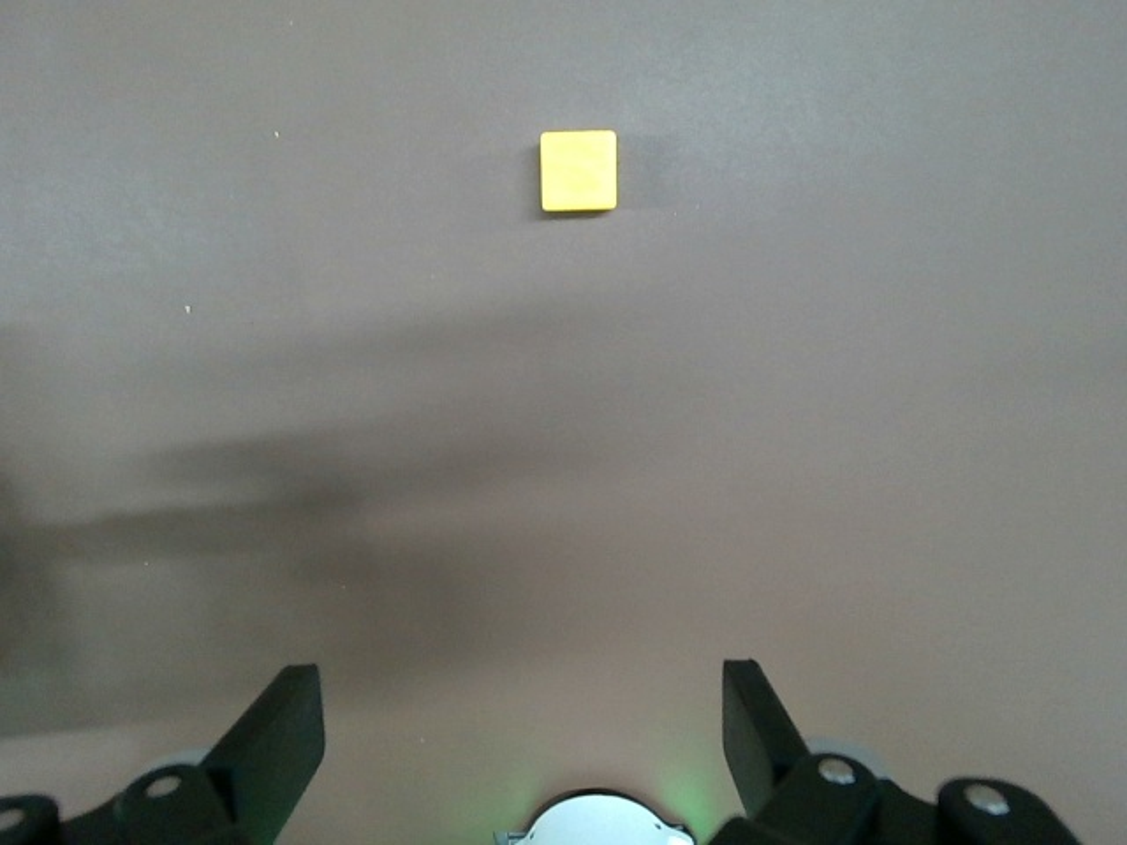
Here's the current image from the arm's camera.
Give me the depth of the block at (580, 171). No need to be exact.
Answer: 18 inches
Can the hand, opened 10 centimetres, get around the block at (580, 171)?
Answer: yes
